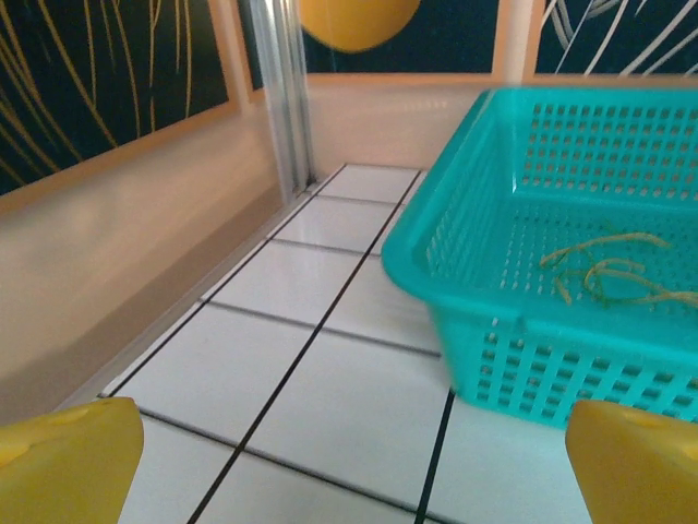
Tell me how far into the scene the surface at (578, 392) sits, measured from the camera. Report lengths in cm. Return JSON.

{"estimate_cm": 19.0}

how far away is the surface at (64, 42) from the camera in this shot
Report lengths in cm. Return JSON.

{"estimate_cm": 29.4}

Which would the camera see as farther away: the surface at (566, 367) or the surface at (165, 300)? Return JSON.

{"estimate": "surface at (165, 300)"}

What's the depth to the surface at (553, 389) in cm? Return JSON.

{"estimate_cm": 19.7}

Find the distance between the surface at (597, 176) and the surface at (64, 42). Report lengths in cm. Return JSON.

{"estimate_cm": 45.7}

